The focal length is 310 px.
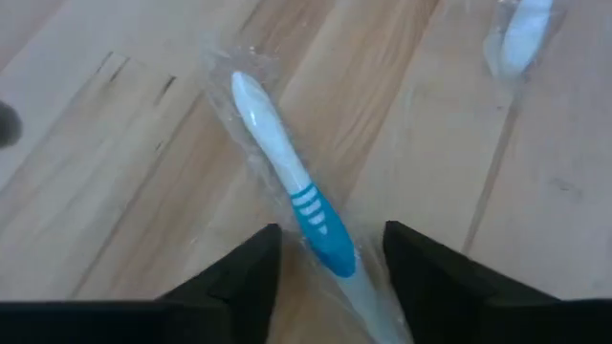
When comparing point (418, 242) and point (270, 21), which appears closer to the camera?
point (418, 242)

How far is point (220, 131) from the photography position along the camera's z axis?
12.2 centimetres

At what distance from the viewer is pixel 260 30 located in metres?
0.136

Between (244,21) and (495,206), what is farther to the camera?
(244,21)

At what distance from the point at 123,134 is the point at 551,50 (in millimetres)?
176

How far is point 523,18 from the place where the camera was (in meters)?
0.126

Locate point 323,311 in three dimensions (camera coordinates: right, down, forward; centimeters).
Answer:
(0.5, 4.4, 10.0)

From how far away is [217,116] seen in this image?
124 mm

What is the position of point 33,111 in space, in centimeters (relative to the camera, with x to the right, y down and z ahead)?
(-11.7, -2.7, 13.1)

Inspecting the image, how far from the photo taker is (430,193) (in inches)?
4.32

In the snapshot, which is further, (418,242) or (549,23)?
(549,23)

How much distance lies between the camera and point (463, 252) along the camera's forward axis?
0.103 metres

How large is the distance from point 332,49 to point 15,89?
140mm

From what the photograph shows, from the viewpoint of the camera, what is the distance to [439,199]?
10.9cm

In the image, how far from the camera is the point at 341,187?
0.368ft

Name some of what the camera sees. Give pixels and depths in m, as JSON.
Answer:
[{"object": "bagged white-blue toothbrush", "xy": [291, 195], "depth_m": 0.105}]

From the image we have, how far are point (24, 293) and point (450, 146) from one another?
16.2 cm

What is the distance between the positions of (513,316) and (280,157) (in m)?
0.080
